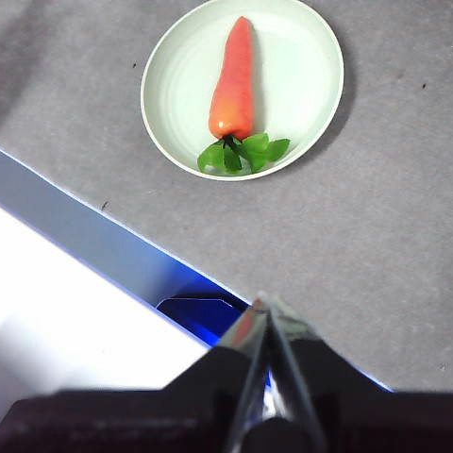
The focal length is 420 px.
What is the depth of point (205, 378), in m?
0.082
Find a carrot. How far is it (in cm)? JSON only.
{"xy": [231, 109], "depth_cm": 38.4}
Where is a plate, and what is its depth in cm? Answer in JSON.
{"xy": [296, 65], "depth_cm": 42.4}
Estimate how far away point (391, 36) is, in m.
0.414
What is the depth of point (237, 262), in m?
0.387
